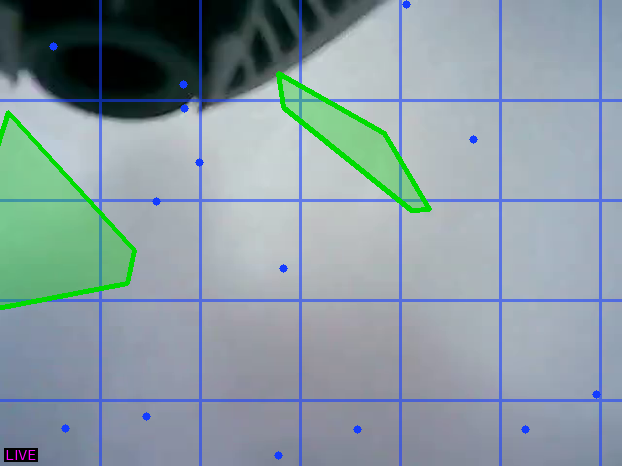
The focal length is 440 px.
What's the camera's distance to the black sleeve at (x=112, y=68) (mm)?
94
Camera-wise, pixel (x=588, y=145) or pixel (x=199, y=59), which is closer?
pixel (x=199, y=59)
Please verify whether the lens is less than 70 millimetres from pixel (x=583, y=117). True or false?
false
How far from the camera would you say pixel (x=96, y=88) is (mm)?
94
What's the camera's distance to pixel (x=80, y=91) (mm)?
94
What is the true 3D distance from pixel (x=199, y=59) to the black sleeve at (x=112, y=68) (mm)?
23
